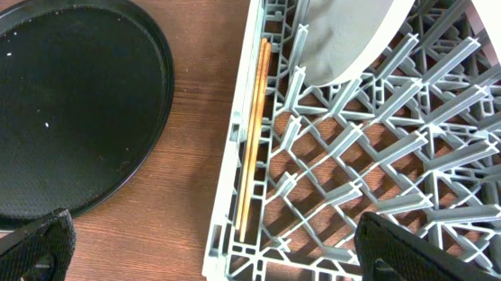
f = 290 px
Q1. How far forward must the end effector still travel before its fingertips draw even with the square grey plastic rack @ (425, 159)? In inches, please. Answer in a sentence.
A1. For the fingertips to be even with the square grey plastic rack @ (425, 159), the arm must advance 7.8 inches.

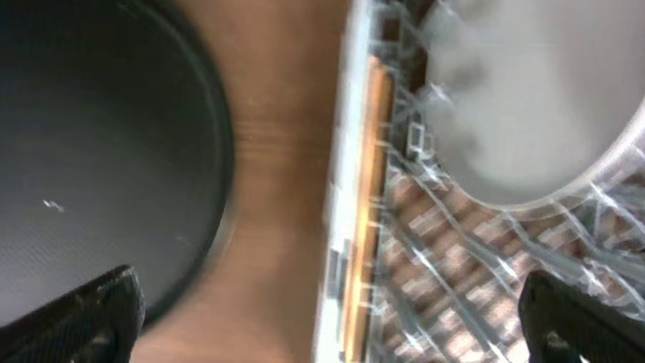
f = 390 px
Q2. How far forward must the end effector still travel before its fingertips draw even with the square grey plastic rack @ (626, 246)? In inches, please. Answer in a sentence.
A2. For the fingertips to be even with the square grey plastic rack @ (626, 246), the arm must advance 7.4 inches.

